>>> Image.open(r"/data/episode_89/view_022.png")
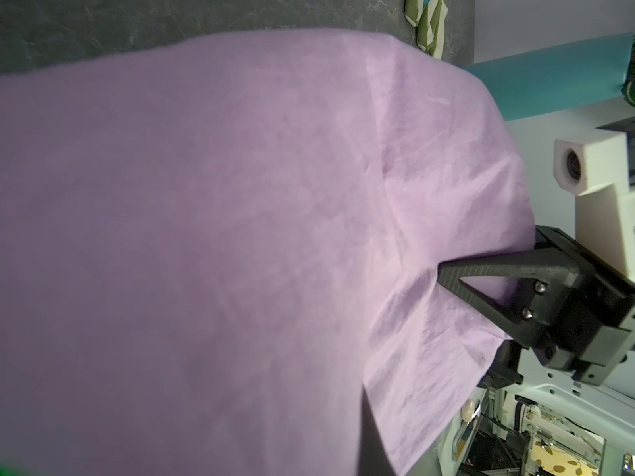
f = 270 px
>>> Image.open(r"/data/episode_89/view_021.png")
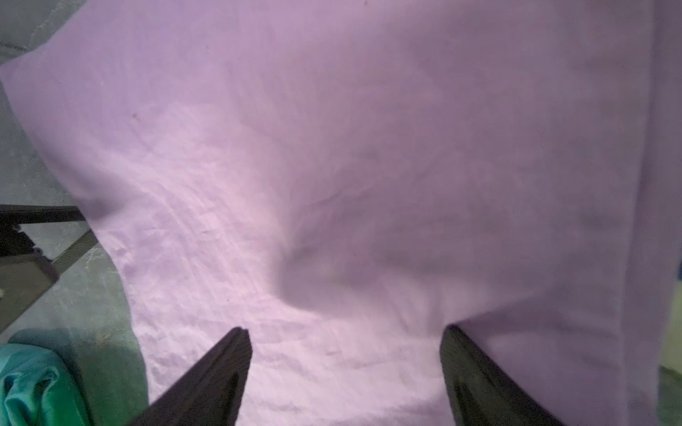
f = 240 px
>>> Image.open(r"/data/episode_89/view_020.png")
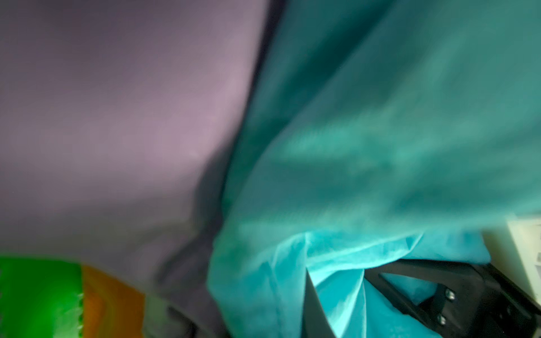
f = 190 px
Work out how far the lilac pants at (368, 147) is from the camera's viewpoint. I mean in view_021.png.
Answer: approximately 86 millimeters
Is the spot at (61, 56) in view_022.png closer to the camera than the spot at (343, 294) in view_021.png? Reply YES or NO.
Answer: NO
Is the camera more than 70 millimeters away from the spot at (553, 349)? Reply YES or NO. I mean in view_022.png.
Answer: YES
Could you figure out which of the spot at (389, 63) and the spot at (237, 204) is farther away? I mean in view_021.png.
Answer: the spot at (237, 204)
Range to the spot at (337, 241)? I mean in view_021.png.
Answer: approximately 96 millimeters
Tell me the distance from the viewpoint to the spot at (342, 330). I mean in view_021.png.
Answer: approximately 101 millimeters
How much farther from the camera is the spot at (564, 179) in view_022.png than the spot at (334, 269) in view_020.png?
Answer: 46 millimeters
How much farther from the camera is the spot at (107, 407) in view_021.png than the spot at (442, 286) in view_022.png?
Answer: 83 millimeters
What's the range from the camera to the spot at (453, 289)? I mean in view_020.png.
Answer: approximately 128 millimeters
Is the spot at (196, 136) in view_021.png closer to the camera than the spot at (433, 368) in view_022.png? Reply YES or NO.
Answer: YES
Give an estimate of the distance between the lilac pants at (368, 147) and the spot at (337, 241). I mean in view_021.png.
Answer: approximately 36 millimeters
